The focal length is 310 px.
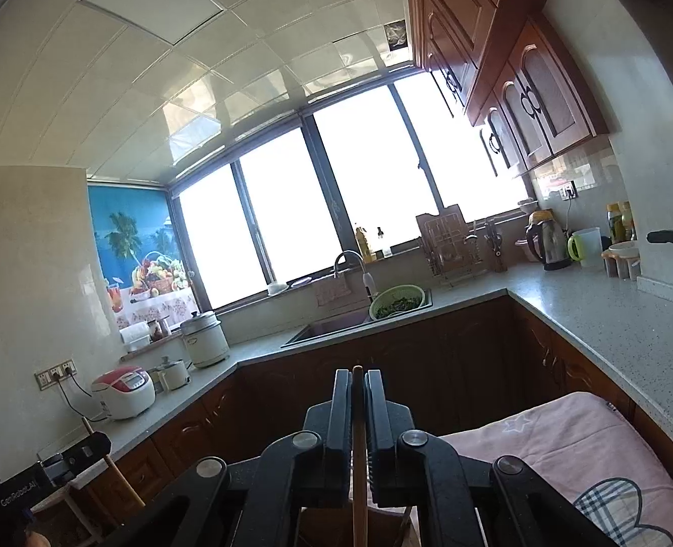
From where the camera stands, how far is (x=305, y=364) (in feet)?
4.96

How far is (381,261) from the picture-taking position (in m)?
1.90

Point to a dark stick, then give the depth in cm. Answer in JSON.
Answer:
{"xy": [359, 507], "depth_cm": 8.9}

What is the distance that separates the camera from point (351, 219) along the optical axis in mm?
2133

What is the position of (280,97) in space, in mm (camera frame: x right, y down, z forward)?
(-394, -1213, 1870)

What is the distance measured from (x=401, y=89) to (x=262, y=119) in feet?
3.42

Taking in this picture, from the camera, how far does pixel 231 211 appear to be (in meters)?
2.38

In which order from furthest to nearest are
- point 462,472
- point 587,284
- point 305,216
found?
point 305,216 > point 587,284 > point 462,472

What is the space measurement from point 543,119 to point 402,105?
1306 millimetres

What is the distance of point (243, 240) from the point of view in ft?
7.80

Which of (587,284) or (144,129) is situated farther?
(144,129)

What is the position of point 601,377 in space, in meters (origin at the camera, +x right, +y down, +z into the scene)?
(0.563, 0.209, 0.454)

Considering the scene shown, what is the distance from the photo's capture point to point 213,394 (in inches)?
53.98

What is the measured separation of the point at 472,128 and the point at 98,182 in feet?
8.53

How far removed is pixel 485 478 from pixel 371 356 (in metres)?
1.41

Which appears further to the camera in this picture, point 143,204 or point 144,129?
point 143,204

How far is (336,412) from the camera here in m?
0.09

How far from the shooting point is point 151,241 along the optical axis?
212.6cm
